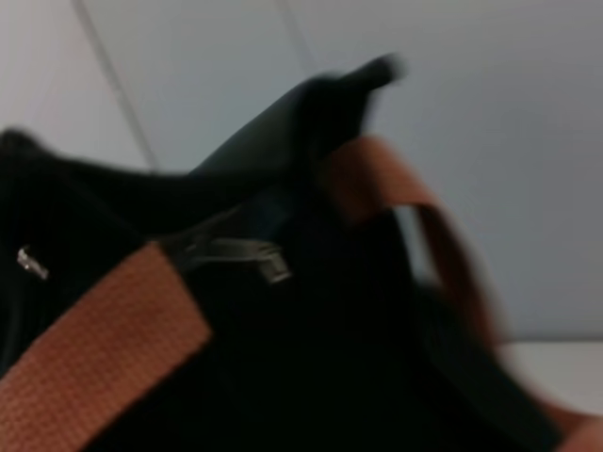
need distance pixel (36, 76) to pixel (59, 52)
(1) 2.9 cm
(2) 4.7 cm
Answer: (2) 4.7 cm
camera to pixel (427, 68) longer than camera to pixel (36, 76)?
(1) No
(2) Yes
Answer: (1) No
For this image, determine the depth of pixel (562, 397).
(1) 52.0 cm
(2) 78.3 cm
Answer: (1) 52.0 cm
